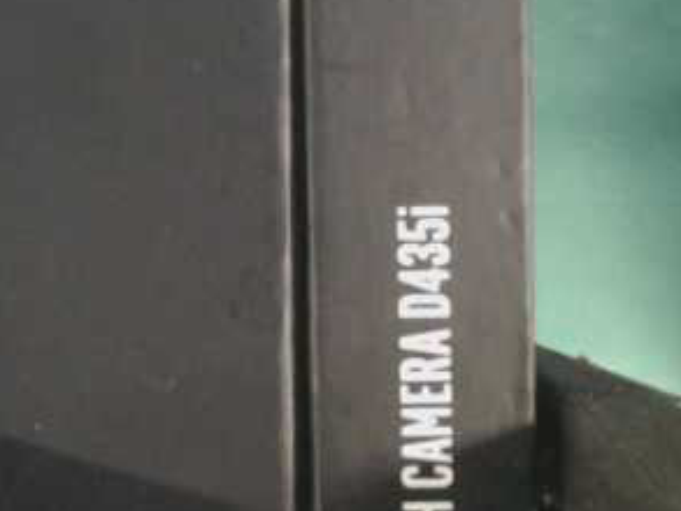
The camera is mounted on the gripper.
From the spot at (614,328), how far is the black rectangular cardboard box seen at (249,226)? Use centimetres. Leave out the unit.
17.9

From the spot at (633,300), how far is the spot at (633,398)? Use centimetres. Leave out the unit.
16.3

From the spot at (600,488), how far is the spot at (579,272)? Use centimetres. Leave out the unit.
17.3

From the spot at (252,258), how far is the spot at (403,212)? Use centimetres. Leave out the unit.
1.3

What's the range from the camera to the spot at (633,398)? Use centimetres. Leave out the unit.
13.0

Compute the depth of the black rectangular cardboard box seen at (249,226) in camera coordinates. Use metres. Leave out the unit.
0.124

